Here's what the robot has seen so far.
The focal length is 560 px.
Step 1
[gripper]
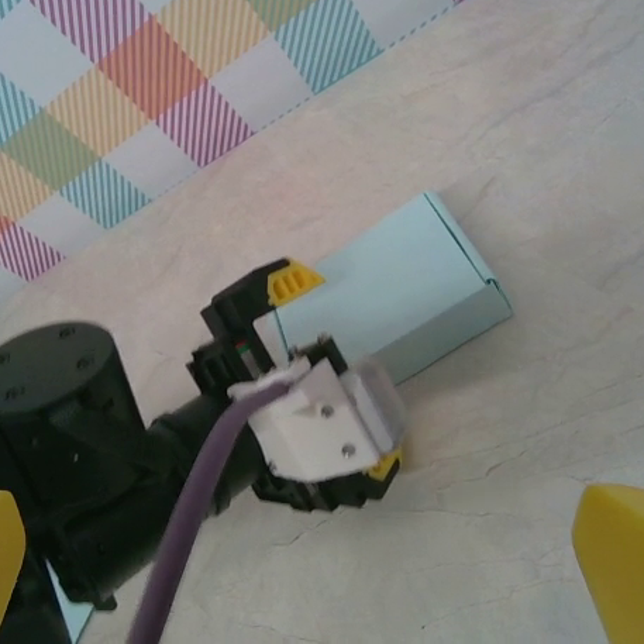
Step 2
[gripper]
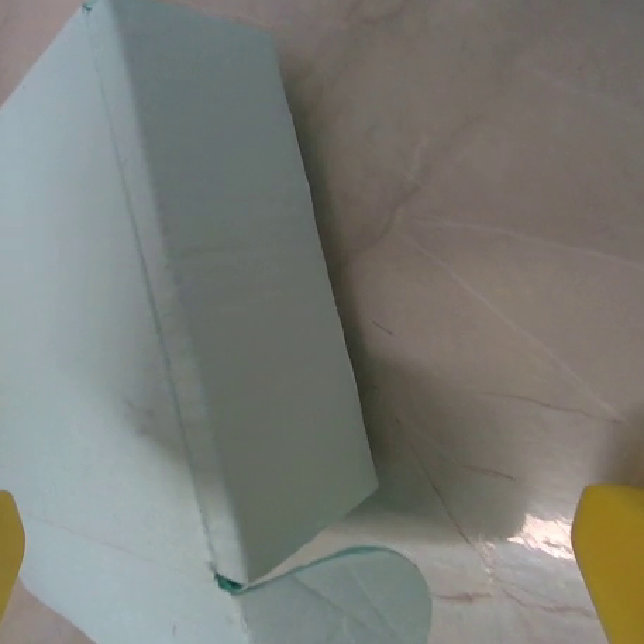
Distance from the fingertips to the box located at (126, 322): 5 centimetres.
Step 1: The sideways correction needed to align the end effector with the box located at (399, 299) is 7 centimetres to the right.
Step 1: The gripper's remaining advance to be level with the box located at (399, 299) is 27 centimetres.
